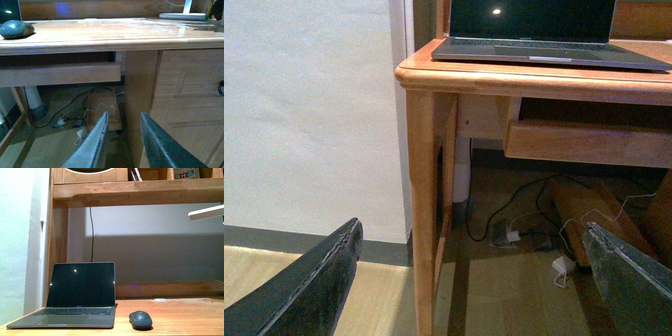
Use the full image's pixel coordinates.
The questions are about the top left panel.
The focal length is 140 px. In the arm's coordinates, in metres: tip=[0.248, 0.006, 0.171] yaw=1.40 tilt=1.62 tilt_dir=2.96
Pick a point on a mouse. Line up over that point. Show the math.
Mouse: pixel (16, 28)
Where the gripper would land: (122, 122)
Gap right in the picture ~ -0.241 m
Gap up in the picture ~ 0.285 m
Picture right, in the arm's axes = (cos(yaw), sin(yaw)) = (cos(1.40), sin(1.40)) = (0.170, 0.985)
Picture up, in the arm's axes = (-sin(yaw), cos(yaw)) = (-0.985, 0.170)
Move = gap right * picture right + gap up * picture up = -0.241 * (0.170, 0.985) + 0.285 * (-0.985, 0.170) = (-0.322, -0.189) m
New position = tip + move = (0.248, 0.006) + (-0.322, -0.189) = (-0.074, -0.183) m
Length of the move = sqrt((-0.322)**2 + (-0.189)**2) = 0.373 m
Lined up to begin with (within 0.02 m)? 0.373 >= 0.02, so no
